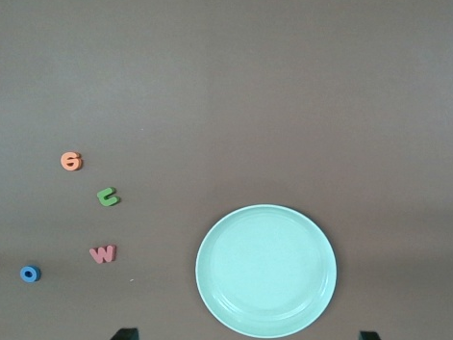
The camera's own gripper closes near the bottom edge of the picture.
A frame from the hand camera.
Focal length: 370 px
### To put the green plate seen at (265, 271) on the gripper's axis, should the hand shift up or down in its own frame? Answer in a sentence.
Move the gripper down.

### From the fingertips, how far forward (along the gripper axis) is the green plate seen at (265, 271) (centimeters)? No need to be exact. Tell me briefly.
Estimated 37 cm.

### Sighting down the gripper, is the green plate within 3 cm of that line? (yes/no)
no

